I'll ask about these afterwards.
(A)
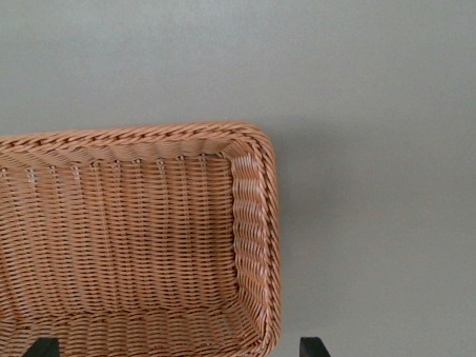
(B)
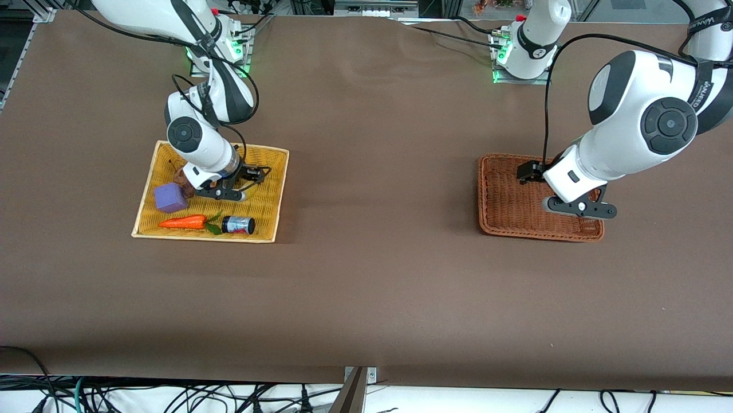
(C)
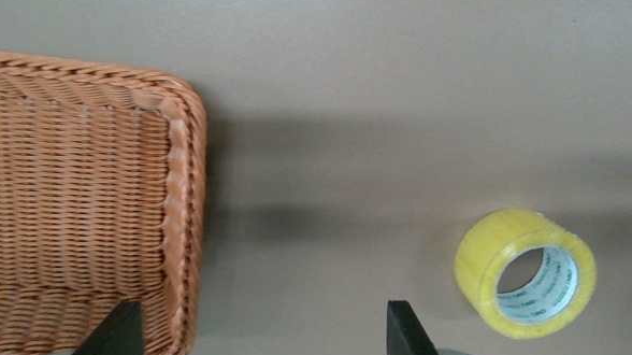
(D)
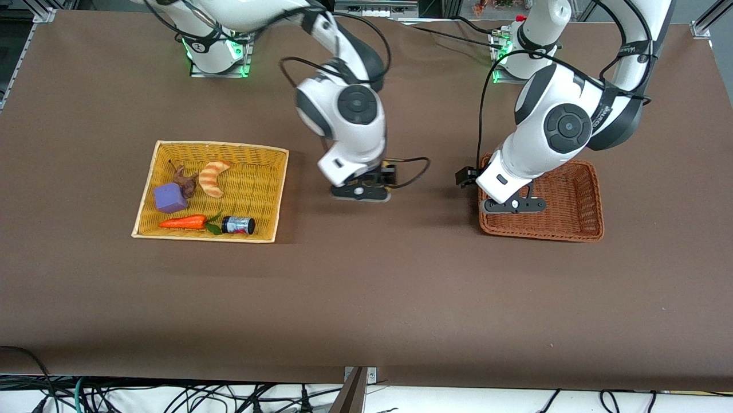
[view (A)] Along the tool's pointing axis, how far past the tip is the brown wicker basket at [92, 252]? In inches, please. 10.4 in
